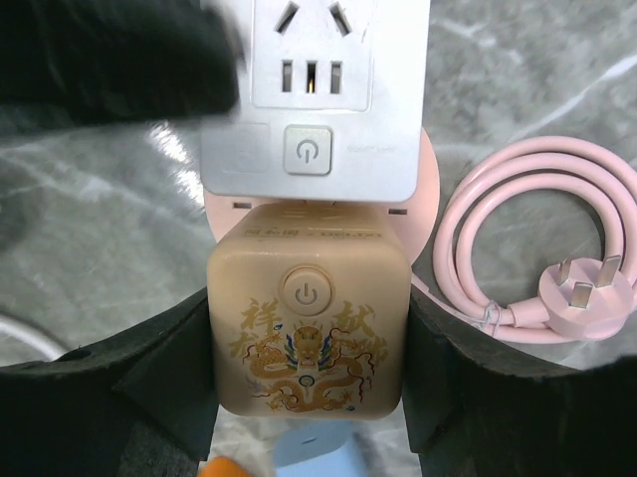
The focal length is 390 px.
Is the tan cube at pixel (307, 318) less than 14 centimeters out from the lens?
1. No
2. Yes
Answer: 2. Yes
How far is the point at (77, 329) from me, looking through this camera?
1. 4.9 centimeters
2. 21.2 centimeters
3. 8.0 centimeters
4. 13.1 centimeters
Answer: 2. 21.2 centimeters
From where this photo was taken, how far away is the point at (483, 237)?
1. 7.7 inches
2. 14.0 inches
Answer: 1. 7.7 inches
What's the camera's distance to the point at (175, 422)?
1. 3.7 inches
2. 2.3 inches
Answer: 1. 3.7 inches
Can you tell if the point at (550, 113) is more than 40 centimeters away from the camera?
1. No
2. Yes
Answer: 1. No
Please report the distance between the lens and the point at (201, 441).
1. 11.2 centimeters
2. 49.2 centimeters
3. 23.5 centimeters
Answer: 1. 11.2 centimeters
